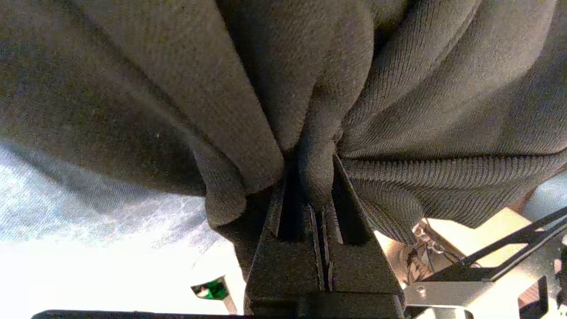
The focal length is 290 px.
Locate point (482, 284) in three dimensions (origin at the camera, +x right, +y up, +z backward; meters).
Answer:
(0.199, -0.119, -0.282)

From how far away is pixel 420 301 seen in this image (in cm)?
28.1

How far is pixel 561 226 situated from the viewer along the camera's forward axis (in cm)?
30.9

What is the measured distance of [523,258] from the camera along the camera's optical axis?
29.3cm

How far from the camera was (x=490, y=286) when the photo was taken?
0.276m

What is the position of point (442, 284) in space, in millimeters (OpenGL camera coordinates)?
(166, -125, -295)

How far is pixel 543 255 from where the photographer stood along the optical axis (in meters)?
0.301

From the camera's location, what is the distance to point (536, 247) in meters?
0.298

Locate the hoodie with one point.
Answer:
(398, 88)

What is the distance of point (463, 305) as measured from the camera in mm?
267

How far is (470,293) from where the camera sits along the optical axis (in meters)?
0.277
